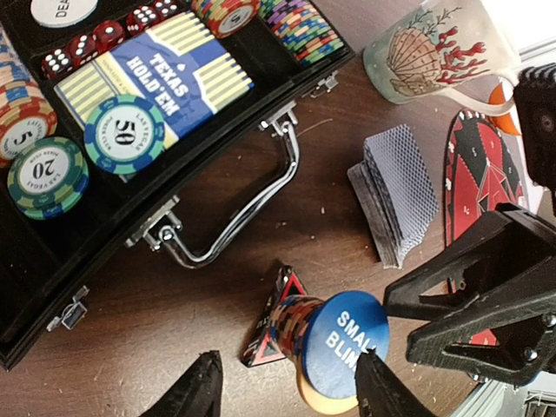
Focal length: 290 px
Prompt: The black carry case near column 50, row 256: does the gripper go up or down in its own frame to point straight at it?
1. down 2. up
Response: 2. up

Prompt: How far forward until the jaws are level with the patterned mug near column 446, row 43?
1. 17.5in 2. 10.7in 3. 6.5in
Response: 3. 6.5in

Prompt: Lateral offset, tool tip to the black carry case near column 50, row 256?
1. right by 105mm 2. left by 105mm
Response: 2. left by 105mm

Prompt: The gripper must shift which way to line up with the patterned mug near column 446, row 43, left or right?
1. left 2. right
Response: 2. right

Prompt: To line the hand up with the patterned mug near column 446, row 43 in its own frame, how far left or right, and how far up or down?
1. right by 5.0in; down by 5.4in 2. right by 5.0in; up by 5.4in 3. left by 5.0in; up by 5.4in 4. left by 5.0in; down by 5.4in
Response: 2. right by 5.0in; up by 5.4in

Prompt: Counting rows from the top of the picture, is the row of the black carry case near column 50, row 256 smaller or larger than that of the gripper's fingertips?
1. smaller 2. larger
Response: 1. smaller

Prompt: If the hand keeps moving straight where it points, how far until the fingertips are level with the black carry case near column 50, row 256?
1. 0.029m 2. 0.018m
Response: 2. 0.018m

